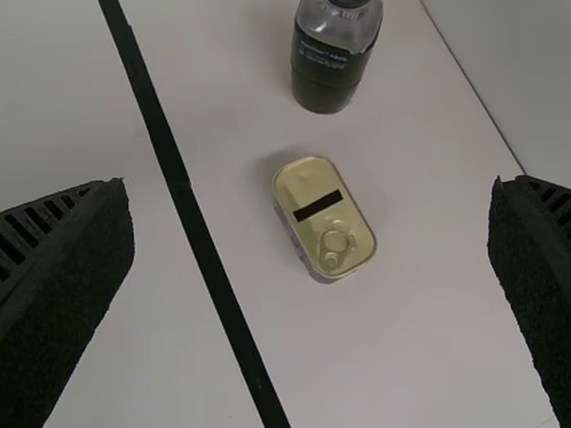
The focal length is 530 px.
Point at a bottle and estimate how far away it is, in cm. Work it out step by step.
Location: (340, 11)
Opposite edges: (295, 19), (373, 45)
Span in the image = √((373 − 295)² + (45 − 19)²) = 82 px
Real span ≈ 6.3 cm
Depth = focal length × real span ÷ span in the image = 530 × 6.3 ÷ 82 = 40.7 cm
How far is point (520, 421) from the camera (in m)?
0.432
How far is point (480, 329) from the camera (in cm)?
45.7
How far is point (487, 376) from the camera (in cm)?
44.2
